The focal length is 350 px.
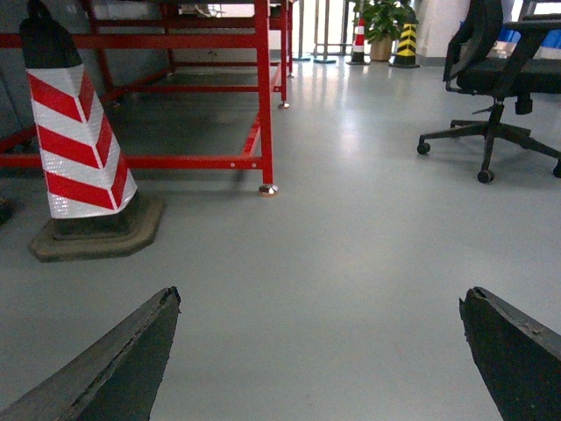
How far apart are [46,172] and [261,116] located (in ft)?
2.268

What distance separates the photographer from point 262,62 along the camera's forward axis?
1148mm

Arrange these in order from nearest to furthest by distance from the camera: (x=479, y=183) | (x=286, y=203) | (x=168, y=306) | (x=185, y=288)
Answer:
(x=168, y=306) < (x=185, y=288) < (x=286, y=203) < (x=479, y=183)

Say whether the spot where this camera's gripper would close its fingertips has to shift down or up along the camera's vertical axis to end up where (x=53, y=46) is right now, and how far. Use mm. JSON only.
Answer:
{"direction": "up", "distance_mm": 458}

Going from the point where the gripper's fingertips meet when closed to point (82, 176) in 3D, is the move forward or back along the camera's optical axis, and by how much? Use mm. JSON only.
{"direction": "forward", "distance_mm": 921}

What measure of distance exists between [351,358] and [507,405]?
73.4 centimetres

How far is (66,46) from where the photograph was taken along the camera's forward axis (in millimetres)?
912

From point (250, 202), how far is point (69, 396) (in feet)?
4.267

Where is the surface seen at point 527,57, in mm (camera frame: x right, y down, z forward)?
(905, -607, 1304)

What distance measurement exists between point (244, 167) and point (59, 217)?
63.3 centimetres

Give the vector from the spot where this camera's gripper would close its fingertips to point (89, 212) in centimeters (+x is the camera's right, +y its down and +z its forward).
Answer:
(-60.5, -4.3, 96.6)

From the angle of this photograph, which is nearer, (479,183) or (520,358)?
(520,358)

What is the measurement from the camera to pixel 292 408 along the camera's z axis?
0.672 m

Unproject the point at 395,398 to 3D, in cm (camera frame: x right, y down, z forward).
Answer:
(21.6, 35.2, 68.6)

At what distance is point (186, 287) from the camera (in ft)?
3.088

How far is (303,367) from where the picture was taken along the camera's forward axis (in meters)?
0.747

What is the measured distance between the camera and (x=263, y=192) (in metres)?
1.404

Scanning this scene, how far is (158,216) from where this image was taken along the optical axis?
1219mm

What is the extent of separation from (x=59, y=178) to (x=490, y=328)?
1179mm

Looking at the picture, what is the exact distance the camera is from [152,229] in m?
1.148

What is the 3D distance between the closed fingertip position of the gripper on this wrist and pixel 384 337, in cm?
78.0

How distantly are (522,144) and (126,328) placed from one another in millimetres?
1944

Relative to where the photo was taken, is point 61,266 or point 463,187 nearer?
point 61,266

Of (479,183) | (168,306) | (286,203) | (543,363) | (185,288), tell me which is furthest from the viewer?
(479,183)

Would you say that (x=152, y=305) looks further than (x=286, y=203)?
No

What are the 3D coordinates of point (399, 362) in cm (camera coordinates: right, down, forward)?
(24.5, 30.9, 75.4)

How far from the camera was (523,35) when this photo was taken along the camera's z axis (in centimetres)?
128.8
